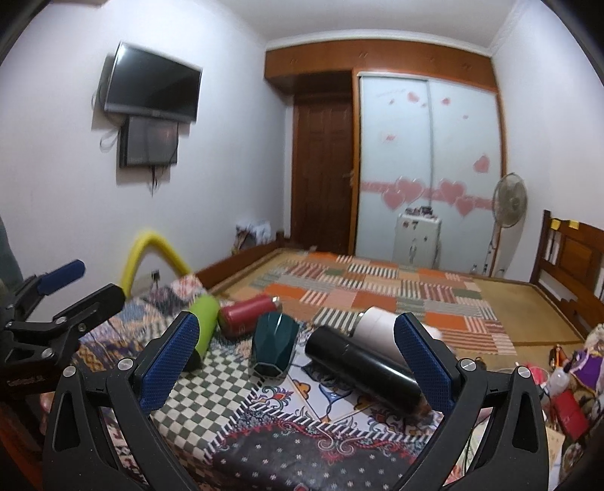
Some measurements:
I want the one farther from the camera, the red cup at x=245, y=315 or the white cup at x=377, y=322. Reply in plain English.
The red cup lies farther out.
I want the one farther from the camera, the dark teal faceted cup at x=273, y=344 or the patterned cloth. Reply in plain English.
The dark teal faceted cup lies farther out.
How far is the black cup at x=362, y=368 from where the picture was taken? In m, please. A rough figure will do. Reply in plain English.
Somewhere near 0.26 m.
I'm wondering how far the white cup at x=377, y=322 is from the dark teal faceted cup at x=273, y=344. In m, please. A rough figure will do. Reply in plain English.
~0.16 m
